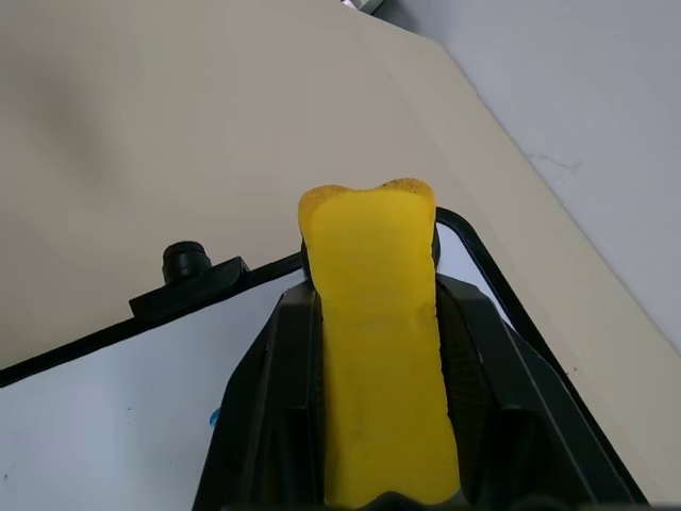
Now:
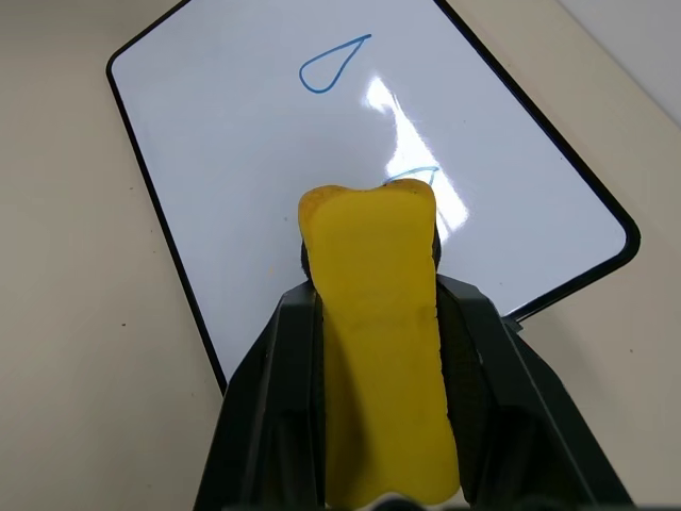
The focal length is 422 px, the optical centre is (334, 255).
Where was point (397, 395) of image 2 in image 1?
moved
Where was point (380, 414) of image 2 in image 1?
moved
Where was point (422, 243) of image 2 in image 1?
moved
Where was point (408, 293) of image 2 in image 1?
moved
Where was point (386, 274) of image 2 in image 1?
moved
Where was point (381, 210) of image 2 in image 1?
moved
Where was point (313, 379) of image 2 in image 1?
on the gripper
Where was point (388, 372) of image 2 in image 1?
moved
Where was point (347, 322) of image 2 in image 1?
moved
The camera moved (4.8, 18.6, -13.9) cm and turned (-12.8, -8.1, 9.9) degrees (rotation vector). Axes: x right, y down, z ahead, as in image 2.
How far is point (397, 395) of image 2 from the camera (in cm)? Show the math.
In image 1: it moved, so can't triangulate
Depth by eye ≈ 7.9 cm
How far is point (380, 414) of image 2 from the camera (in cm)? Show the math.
In image 1: it moved, so can't triangulate
Depth by eye ≈ 7.9 cm
